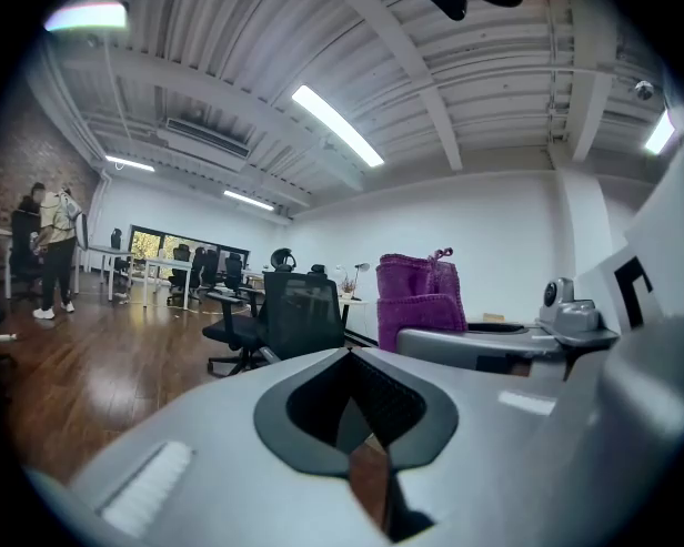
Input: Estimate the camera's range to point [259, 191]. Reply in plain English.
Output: Along the camera's viewing axis, point [259, 191] is 404.4 centimetres out.
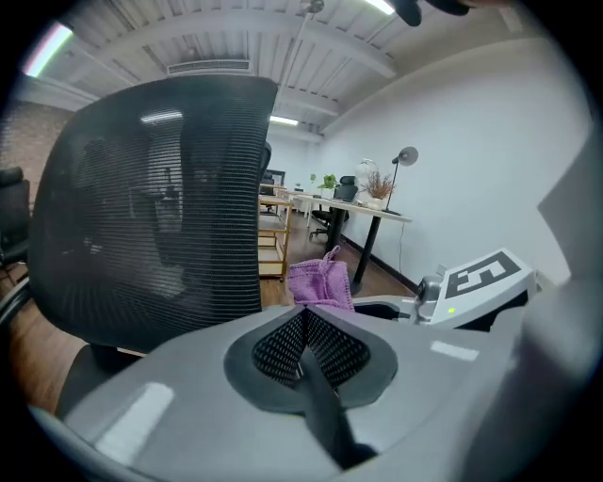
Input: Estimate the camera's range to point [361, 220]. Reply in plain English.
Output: Along the camera's viewing axis, point [361, 220] is 218.9 centimetres out.
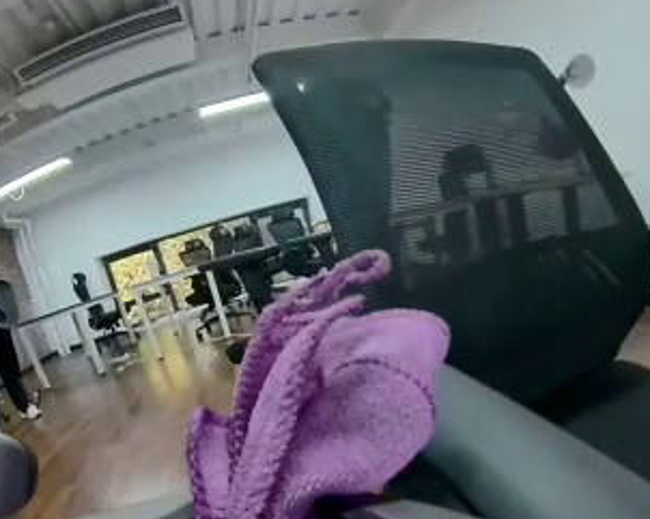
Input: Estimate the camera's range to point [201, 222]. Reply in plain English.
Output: Along the camera's viewing axis, point [201, 222] is 474.4 centimetres out.
